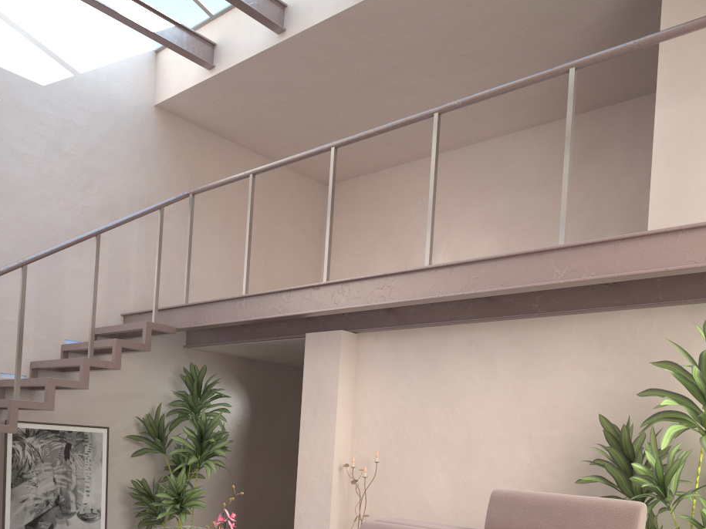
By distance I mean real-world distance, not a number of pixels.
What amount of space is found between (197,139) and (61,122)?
1423 mm

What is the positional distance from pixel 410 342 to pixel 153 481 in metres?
2.88

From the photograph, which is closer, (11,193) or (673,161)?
(673,161)

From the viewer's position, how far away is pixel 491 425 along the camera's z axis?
457cm

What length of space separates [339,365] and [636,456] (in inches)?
95.4

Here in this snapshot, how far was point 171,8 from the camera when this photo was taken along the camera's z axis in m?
6.89

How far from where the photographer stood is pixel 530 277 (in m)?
3.87

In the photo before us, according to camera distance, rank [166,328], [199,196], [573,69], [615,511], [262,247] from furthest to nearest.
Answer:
[262,247]
[199,196]
[166,328]
[573,69]
[615,511]

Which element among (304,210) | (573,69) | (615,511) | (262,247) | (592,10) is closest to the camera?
(615,511)

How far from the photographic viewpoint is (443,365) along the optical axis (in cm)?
496

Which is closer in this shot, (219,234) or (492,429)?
(492,429)

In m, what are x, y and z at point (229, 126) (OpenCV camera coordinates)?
(-1.23, -1.32, 7.62)

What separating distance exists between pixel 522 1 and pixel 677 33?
1.92 m

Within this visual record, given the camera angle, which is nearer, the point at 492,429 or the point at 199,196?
the point at 492,429

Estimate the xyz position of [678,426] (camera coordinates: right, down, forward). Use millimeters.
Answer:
(1516, 732, 3151)

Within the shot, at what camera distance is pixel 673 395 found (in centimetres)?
322

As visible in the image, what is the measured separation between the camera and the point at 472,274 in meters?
4.13

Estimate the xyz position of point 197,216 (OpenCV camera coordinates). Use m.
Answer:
(-1.57, -0.46, 7.48)

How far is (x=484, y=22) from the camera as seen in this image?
5.70 m

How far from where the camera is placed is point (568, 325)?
4.40 m

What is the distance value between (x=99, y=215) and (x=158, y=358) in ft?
4.53

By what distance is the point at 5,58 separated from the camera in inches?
249

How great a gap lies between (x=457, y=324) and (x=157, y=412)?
3.20 metres
